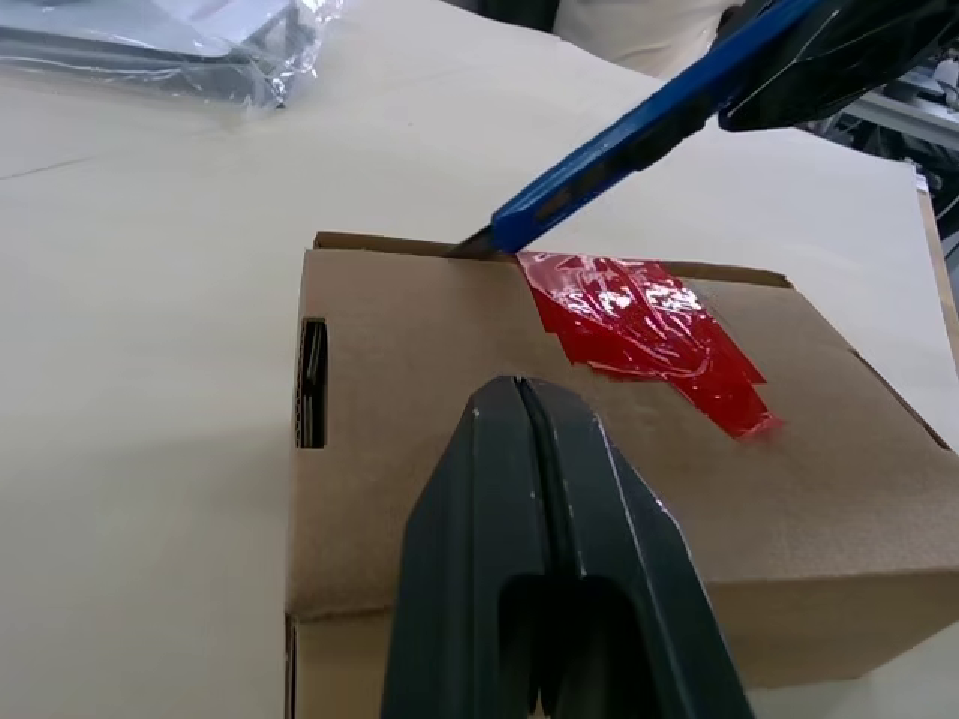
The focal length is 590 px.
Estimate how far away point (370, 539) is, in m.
0.081
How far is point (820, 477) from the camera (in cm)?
11.2
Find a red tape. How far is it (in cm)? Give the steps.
Location: (643, 330)
Edge pixels: (525, 271), (765, 381)
Size in the image = sqrt((765 - 525)**2 + (381 - 271)**2) = 264 px
Actual size ~ 6.0 cm
Distance = focal length * actual size / size in the image = 590 * 6.0 / 264 = 13.4 cm
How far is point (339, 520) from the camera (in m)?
0.084
